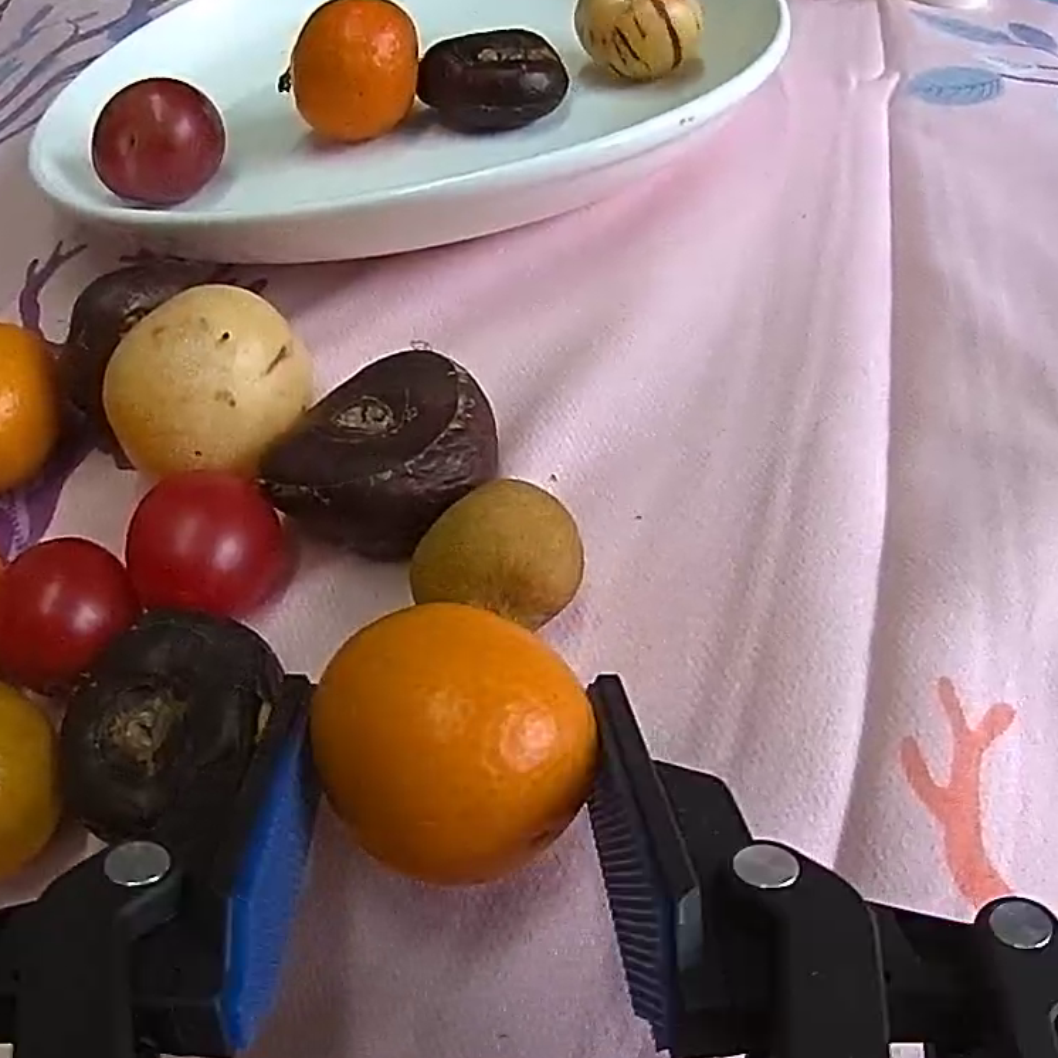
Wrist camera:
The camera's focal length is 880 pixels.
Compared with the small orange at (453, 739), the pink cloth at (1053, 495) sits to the right in the photo.
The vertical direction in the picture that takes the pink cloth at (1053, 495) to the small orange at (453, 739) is down.
